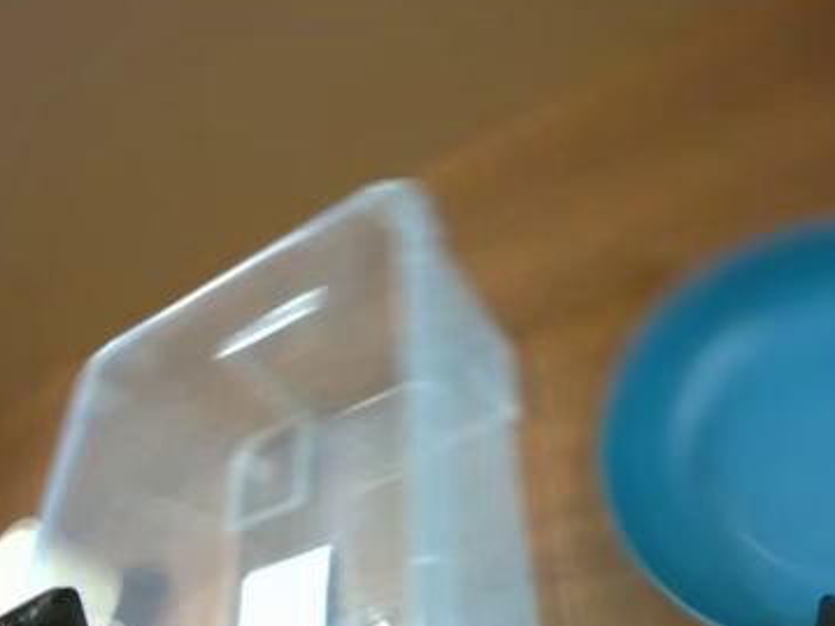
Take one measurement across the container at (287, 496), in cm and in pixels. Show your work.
True span ≈ 28.1 cm
Edge pixels: (44, 520), (518, 471)
Span in the image = sqrt((518 - 44)^2 + (520 - 471)^2) = 477 px
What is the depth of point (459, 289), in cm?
44.1
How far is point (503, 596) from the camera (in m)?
0.35
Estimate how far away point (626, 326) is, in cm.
44.9
